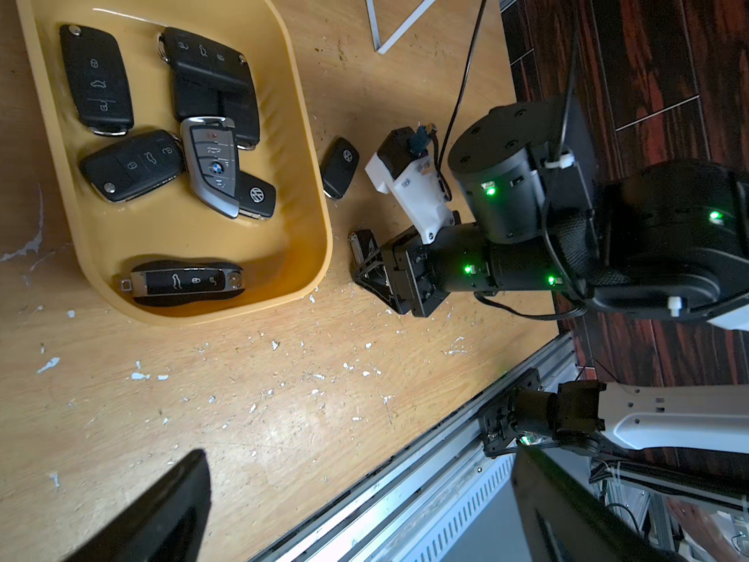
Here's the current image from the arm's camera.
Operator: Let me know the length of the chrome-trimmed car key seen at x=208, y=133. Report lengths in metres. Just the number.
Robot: 0.074
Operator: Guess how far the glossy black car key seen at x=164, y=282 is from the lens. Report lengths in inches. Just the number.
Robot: 9.1
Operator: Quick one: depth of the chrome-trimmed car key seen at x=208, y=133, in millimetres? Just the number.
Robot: 251
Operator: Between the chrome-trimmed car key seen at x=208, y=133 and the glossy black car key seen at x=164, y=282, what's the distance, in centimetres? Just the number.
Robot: 11.5
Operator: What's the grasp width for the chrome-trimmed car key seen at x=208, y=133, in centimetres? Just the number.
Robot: 3.8
